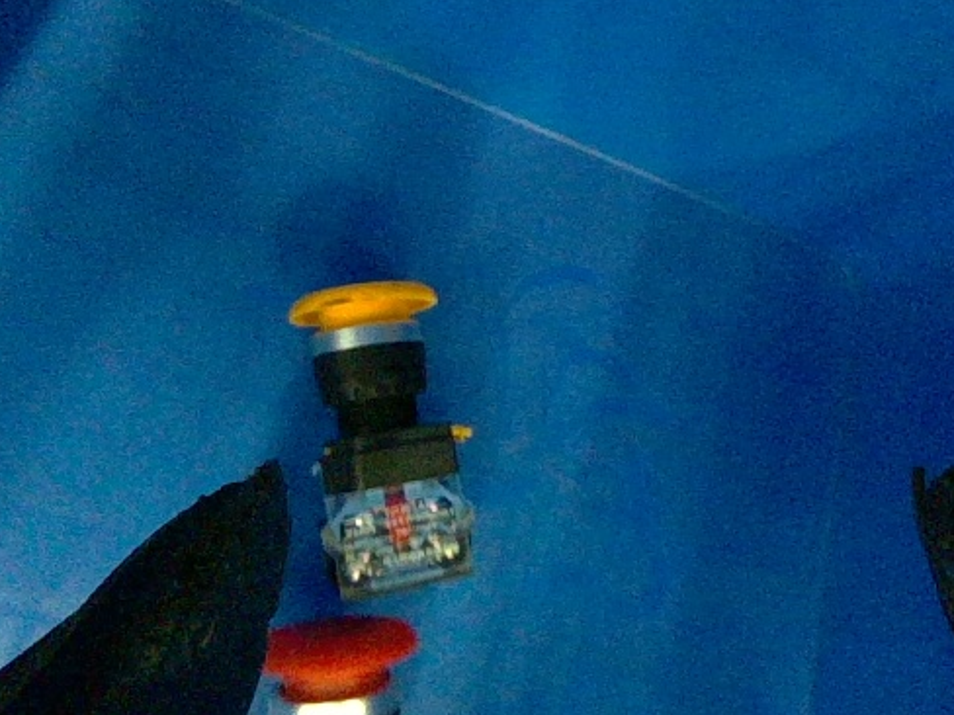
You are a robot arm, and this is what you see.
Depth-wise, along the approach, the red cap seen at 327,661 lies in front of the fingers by 0.035 meters.
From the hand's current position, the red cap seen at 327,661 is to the left.
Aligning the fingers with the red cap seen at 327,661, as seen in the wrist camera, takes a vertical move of 0.082 meters down.
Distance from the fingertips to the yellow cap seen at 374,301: 0.108 meters.
